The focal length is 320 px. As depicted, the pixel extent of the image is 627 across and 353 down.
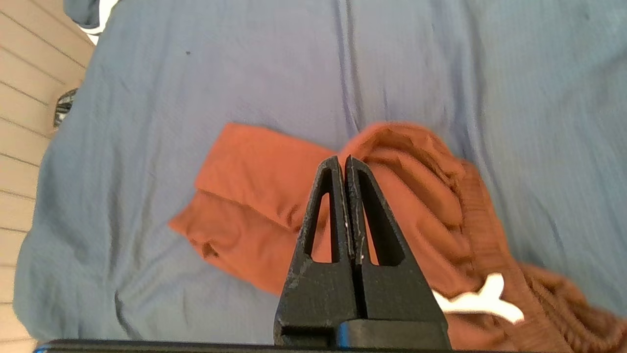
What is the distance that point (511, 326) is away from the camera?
0.26 m

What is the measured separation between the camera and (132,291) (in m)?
0.47

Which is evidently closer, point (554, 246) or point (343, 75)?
point (554, 246)

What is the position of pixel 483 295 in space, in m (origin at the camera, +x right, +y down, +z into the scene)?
(0.148, 0.103, 0.269)

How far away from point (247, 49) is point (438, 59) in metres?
0.34

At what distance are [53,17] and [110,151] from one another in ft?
3.63

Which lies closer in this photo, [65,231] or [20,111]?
[65,231]

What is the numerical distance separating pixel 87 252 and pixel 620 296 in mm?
710

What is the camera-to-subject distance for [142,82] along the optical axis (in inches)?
25.03

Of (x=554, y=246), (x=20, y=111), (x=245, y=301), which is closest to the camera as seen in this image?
(x=554, y=246)

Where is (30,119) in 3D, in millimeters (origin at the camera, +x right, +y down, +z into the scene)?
(-1068, -216, 1158)

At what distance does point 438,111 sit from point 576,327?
262 mm

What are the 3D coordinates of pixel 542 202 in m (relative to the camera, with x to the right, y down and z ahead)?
(0.239, 0.026, 0.322)

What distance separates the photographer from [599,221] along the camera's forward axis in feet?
0.98

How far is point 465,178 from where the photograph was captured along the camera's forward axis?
329 mm

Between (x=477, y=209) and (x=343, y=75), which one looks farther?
(x=343, y=75)

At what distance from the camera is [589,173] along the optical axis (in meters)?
0.32

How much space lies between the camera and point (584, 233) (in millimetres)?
299

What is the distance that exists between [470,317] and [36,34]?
1.66 m

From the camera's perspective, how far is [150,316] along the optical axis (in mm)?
448

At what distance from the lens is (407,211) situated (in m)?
0.30

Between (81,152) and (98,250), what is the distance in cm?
21.1

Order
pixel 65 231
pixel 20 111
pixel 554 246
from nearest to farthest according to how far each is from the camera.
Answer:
pixel 554 246
pixel 65 231
pixel 20 111
